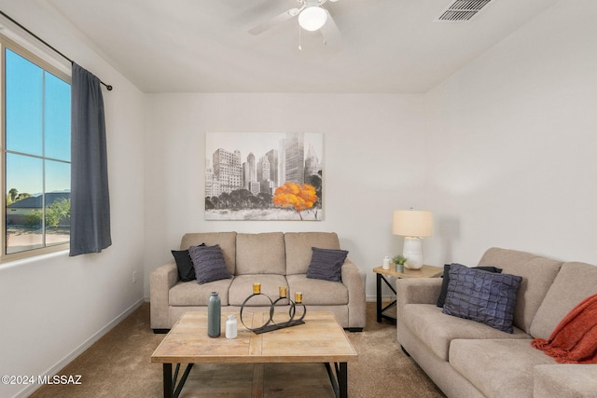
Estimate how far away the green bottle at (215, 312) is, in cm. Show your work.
Edge pixels: (214, 291), (213, 338)
Actual size ≈ 30.4 cm
Apparent size = √((214 - 213)² + (338 - 291)²) = 47 px
Focal length ≈ 310 px
Distance from the camera = focal length · actual size / apparent size = 310 · 30.4 / 47 = 200.5 cm
